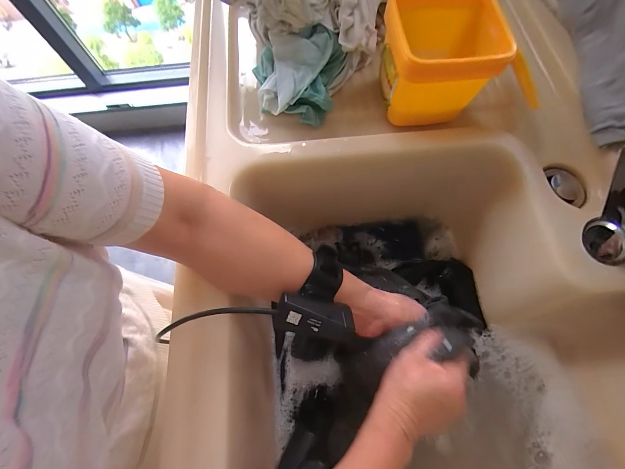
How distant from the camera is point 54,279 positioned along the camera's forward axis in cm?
17.8

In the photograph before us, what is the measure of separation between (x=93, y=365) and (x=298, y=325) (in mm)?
155

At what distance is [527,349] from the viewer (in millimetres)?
417

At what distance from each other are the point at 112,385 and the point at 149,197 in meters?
0.16

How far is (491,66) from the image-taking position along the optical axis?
0.30 meters

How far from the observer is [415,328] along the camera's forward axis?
1.052ft

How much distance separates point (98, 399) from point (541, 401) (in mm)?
520

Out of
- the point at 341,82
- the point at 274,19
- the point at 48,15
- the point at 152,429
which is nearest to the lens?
the point at 152,429

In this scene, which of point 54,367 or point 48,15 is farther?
point 48,15

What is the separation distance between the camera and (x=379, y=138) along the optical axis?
377 millimetres

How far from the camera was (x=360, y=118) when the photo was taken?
406 millimetres

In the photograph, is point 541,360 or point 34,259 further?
point 541,360

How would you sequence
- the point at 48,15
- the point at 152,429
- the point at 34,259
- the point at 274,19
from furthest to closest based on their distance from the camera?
the point at 48,15 > the point at 274,19 > the point at 152,429 > the point at 34,259

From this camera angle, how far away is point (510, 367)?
0.41 m

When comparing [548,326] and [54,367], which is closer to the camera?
[54,367]

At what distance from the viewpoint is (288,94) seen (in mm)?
378

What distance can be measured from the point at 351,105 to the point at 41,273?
38.0cm

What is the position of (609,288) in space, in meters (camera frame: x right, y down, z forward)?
(0.316, 0.057, 0.313)

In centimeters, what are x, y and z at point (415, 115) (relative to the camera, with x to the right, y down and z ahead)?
(13.5, -15.6, 38.4)

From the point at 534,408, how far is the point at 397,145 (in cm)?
40.2

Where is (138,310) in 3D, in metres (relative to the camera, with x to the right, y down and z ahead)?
(-0.211, 0.092, 0.358)

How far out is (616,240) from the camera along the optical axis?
257 millimetres

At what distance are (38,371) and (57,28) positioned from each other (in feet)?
4.98
